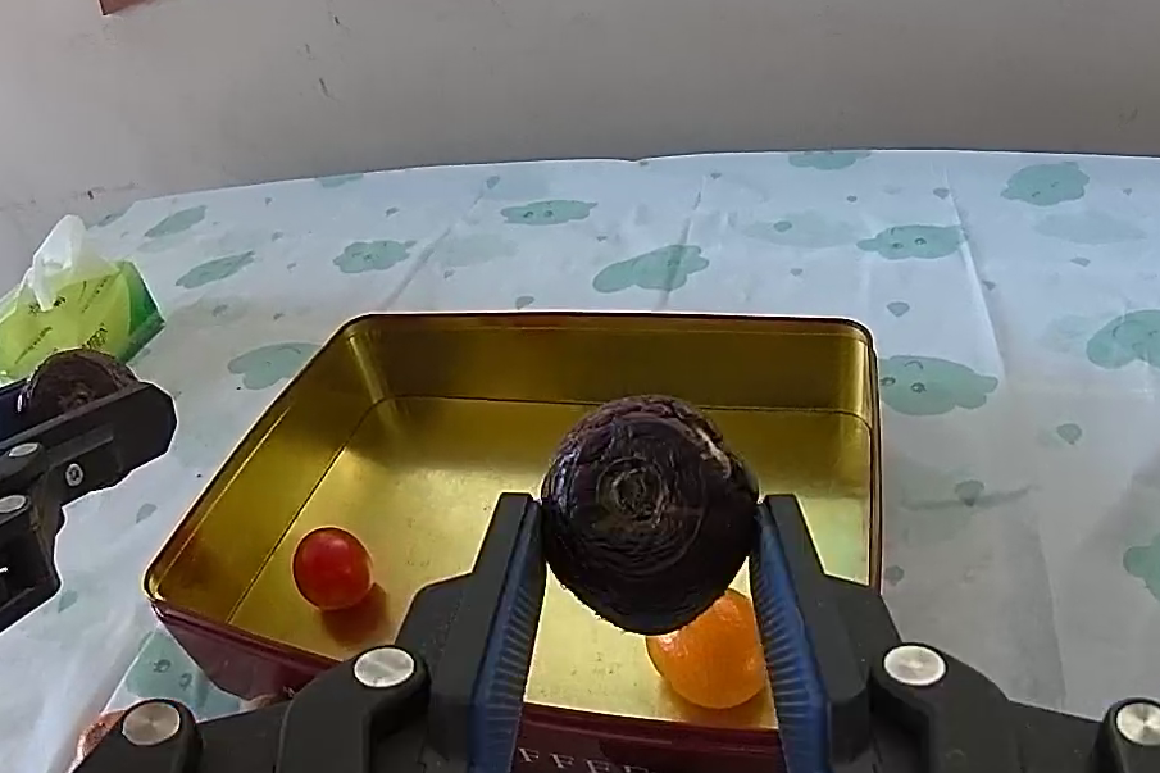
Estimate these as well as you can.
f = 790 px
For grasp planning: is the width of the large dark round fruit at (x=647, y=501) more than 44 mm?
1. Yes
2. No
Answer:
2
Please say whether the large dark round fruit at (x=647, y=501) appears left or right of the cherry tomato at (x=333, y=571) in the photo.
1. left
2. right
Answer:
2
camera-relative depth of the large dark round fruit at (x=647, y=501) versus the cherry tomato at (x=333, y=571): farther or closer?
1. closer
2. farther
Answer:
1
